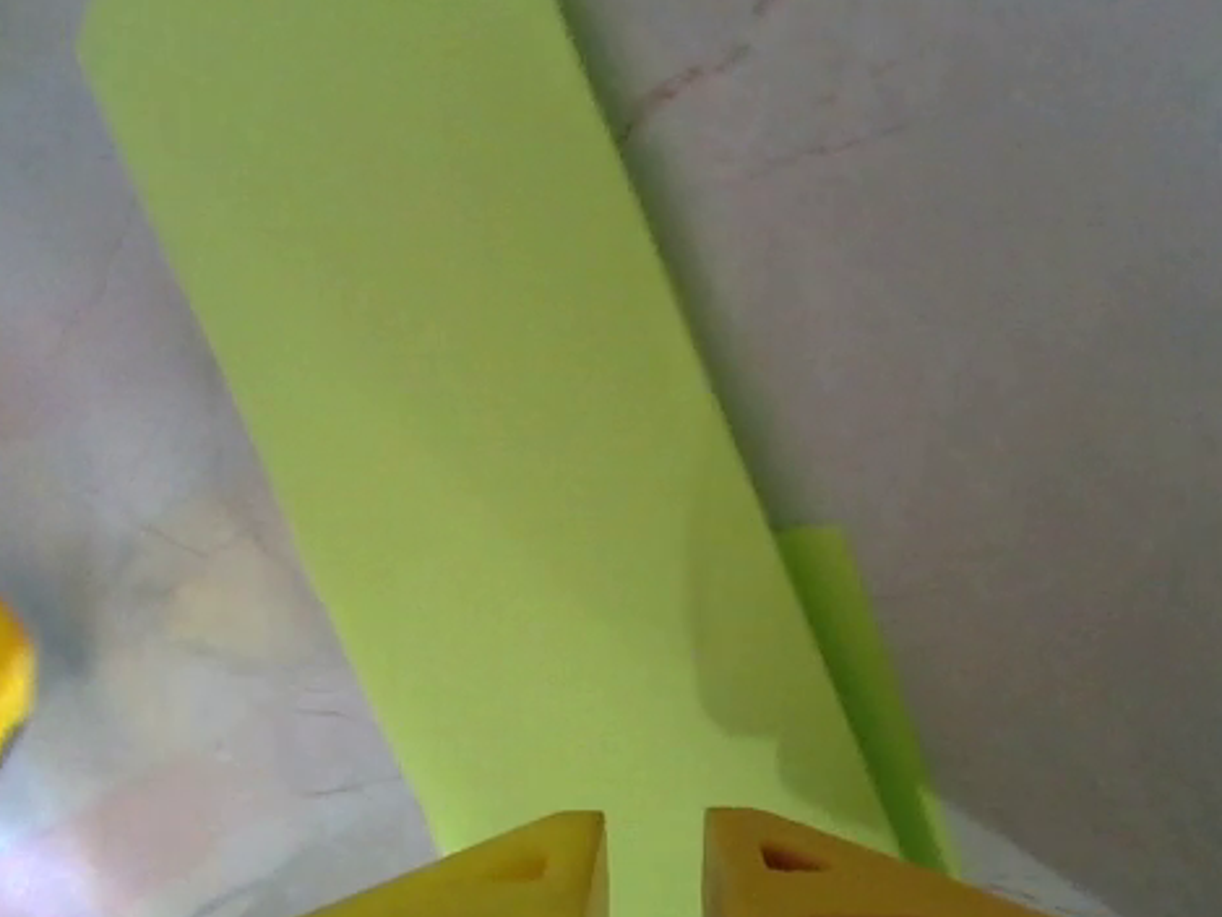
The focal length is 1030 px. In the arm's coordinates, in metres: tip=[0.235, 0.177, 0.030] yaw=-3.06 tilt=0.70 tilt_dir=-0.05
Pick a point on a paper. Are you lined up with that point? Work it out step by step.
Paper: pixel (332, 66)
Spot straight below the gripper: (774, 760)
Gap right in the image ≈ -0.059 m
Gap up in the image ≈ 0.069 m
Image right, in the arm's axes = (cos(yaw), sin(yaw)) = (cos(-3.06), sin(-3.06)) = (-0.997, -0.082)
Image up, in the arm's axes = (-sin(yaw), cos(yaw)) = (0.082, -0.997)
Move = gap right · image right + gap up · image up = -0.059 · (-0.997, -0.082) + 0.069 · (0.082, -0.997) = (0.064, -0.064) m
Target = tip + move = (0.235, 0.177) + (0.064, -0.064) = (0.299, 0.113) m
Length of the move = √(0.064² + (-0.064)²) = 0.091 m
Lined up (within 0.02 m)? 0.091 ≥ 0.02, so no
